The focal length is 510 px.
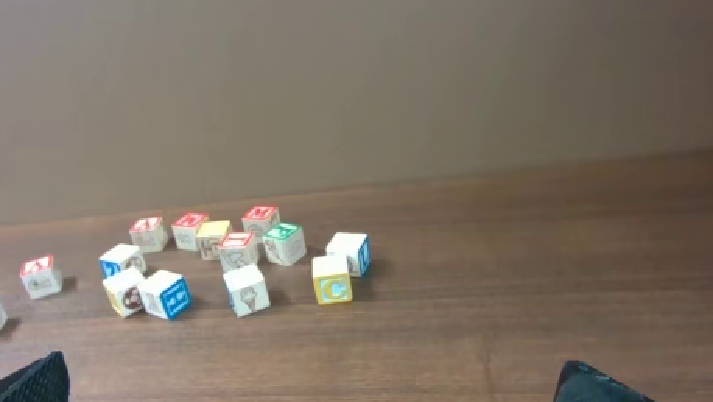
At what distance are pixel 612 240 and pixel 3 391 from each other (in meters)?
0.484

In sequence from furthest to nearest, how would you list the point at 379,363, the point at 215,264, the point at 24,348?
the point at 215,264, the point at 24,348, the point at 379,363

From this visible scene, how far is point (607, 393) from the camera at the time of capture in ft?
0.273

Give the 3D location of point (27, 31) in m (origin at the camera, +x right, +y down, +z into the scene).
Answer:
(-0.385, -0.198, 0.554)

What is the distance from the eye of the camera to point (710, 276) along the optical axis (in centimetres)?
40.9

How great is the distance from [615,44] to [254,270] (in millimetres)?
446

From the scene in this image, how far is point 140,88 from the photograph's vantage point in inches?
23.00

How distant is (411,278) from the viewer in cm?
44.9

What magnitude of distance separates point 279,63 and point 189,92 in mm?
116

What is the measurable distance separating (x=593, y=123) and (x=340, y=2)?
1.047 feet

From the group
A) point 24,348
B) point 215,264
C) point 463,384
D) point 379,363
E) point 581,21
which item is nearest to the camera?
point 463,384

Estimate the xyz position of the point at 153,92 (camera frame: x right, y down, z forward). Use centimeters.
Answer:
(-24.4, -13.0, 58.6)

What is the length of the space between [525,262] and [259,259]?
251mm

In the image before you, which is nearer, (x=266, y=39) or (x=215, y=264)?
(x=215, y=264)

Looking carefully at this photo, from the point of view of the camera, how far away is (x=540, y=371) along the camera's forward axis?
340 millimetres

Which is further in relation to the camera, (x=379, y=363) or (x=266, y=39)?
(x=266, y=39)

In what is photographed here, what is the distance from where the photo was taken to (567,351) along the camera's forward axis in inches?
13.93

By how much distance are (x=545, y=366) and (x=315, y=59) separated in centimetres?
38.9

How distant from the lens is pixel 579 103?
59.0 centimetres

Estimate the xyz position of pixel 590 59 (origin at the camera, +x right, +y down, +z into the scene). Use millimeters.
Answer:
(252, -153, 568)

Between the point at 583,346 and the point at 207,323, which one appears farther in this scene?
the point at 207,323

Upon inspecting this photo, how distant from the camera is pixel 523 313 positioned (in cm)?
39.2

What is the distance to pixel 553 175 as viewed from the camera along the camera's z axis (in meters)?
0.600
